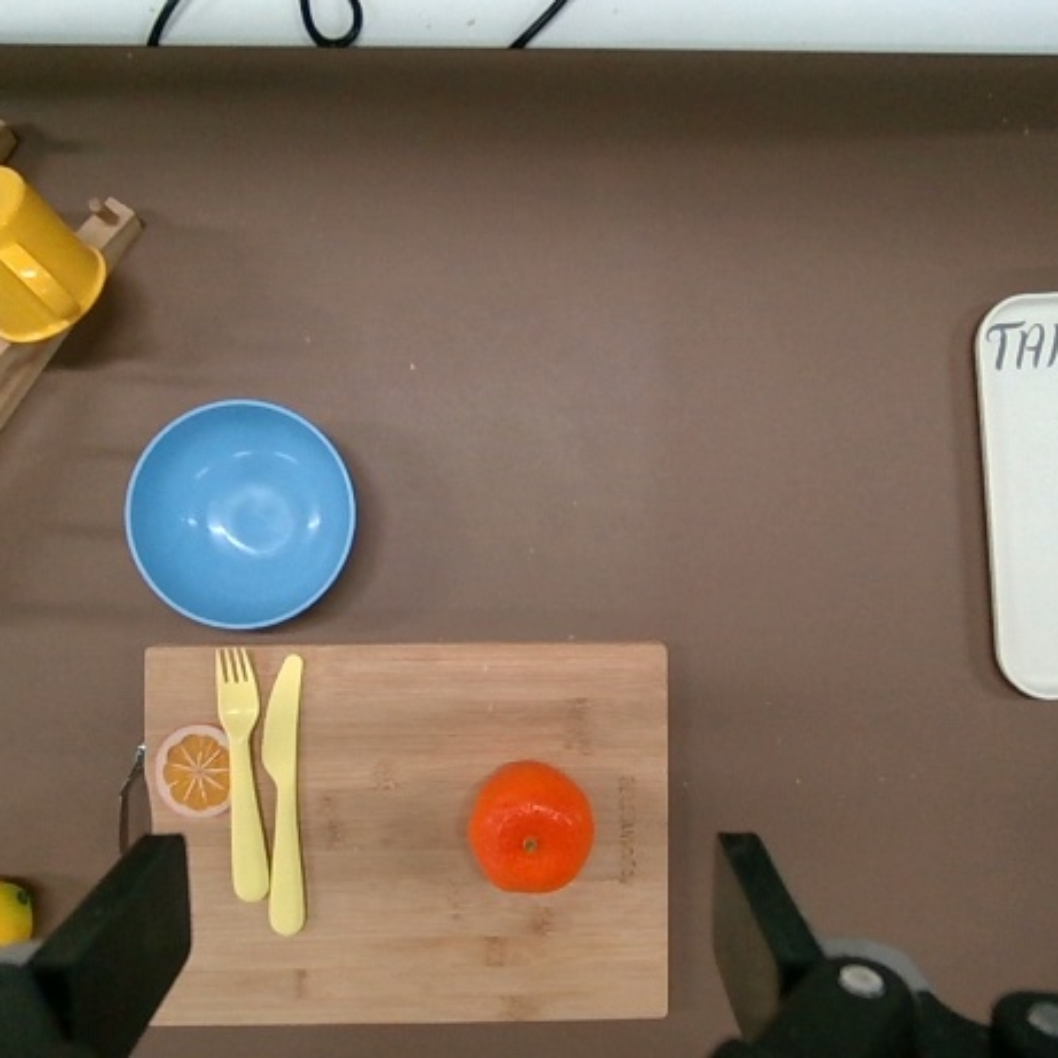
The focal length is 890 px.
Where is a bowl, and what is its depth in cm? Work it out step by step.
Location: (239, 496)
Edges: (127, 514), (354, 514)
Apparent size = 354 - 127 = 227 px
Physical size ≈ 13.1 cm
Depth = focal length * physical size / apparent size = 890 * 13.1 / 227 = 51.4 cm
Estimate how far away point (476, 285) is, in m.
0.57
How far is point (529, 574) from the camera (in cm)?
57.2
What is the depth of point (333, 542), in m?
0.54
